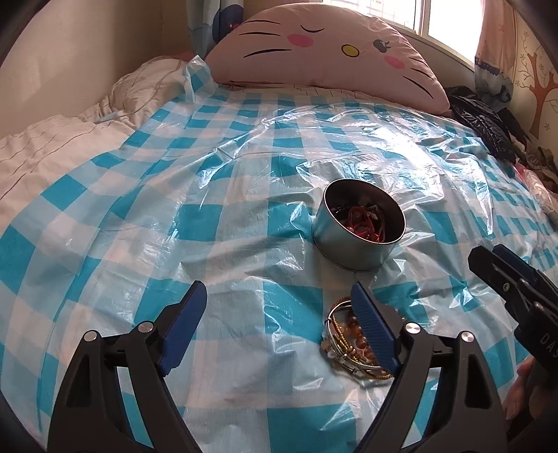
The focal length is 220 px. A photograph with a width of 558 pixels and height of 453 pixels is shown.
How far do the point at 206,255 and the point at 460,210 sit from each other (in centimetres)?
37.5

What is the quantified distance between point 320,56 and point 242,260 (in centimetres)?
81.5

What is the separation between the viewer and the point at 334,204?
0.800 ft

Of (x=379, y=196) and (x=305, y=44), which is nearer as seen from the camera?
(x=379, y=196)

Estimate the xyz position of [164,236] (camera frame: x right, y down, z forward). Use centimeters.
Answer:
(-12.1, 1.0, 20.9)

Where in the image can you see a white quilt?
(52, 146)

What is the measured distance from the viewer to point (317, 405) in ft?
0.320

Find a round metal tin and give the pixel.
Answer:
(352, 251)

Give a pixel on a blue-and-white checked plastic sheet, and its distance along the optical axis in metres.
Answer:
[244, 195], 0.262 metres

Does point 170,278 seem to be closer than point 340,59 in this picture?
Yes

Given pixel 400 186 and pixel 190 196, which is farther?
pixel 400 186

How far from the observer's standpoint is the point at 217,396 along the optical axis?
0.336 ft

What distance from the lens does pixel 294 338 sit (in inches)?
5.43

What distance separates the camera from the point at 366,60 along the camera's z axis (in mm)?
589

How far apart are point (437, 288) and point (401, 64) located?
2.912ft

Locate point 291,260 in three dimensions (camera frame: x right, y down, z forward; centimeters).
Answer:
(1.3, 3.1, 20.2)

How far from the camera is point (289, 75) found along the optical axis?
26.57 inches

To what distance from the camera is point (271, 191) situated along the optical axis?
0.267 metres

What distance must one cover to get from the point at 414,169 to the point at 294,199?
0.267 meters

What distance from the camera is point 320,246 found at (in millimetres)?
220
